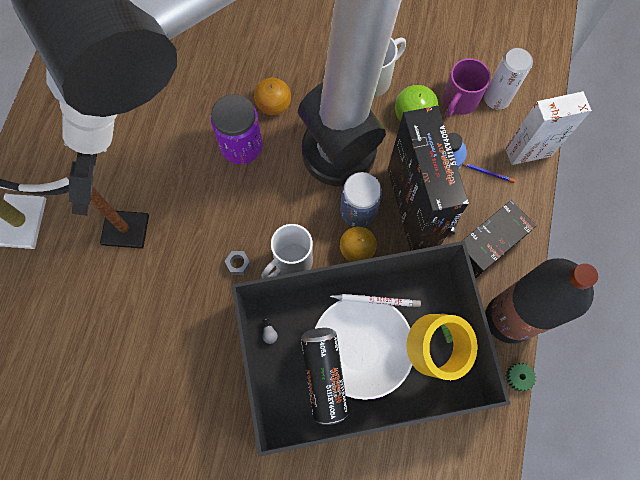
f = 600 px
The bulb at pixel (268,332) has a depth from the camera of 1.02 m.
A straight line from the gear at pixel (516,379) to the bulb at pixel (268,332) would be 0.42 m long.
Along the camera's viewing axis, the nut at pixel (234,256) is 1.07 m out.
